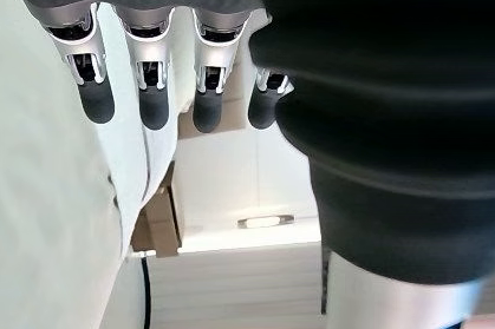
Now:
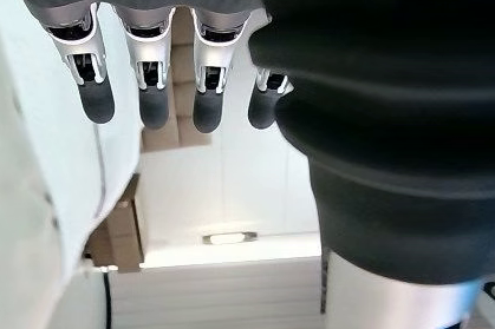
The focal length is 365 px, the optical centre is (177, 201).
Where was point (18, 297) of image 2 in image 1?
[92, 267]
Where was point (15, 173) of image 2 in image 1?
[86, 156]
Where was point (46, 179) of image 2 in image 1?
[107, 162]
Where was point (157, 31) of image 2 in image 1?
on the gripper
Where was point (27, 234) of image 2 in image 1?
[96, 211]
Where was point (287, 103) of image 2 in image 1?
on the gripper
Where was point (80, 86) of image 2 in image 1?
on the gripper
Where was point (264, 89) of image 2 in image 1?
on the gripper
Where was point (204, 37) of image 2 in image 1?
on the gripper
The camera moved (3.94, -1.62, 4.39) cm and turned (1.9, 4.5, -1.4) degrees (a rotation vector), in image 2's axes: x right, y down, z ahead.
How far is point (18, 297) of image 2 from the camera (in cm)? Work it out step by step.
In image 1: (92, 267)
Lens distortion: small
Corrected for the turn = (92, 267) rotated by (-1.9, -4.5, 1.4) degrees = (59, 279)
Disparity in x = 59 − 18 = 41 px
Pixels from centre = 59 − 177 = -118 px
Depth = (focal length × move right − pixels from centre × move ahead) / disparity = (365 × 3.94 − (-118) × 4.39) / 41 = (1438.1 − (-518.02)) / 41 = 1956.12 / 41 = 47.7 cm
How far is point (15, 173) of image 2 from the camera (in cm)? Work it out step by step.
In image 1: (86, 156)
Lens distortion: small
Corrected for the turn = (86, 156) rotated by (-1.9, -4.5, 1.4) degrees = (56, 165)
Disparity in x = 56 − 15 = 41 px
Pixels from centre = 56 − 177 = -121 px
Depth = (focal length × move right − pixels from centre × move ahead) / disparity = (365 × 3.94 − (-121) × 4.39) / 41 = (1438.1 − (-531.19)) / 41 = 1969.29 / 41 = 48.0 cm
